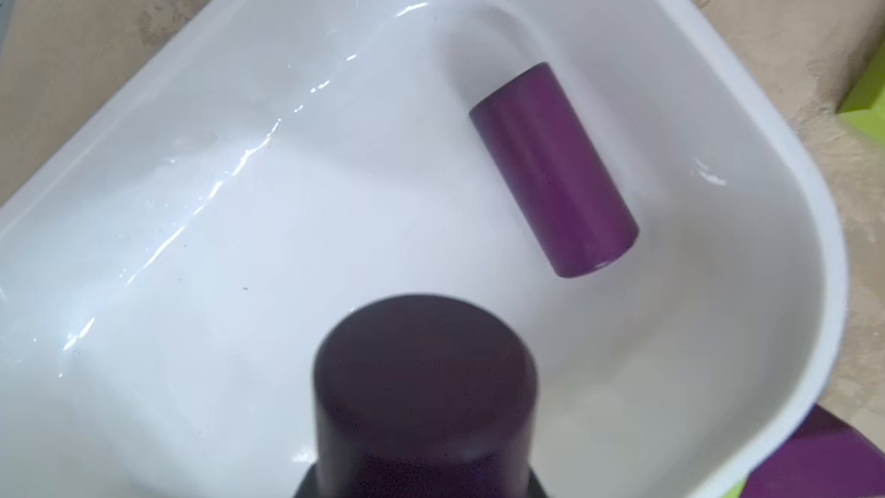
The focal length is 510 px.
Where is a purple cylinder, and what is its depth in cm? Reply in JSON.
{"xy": [537, 141], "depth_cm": 15.3}
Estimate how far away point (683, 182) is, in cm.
16.5
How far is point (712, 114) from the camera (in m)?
0.127
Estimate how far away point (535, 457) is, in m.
0.171
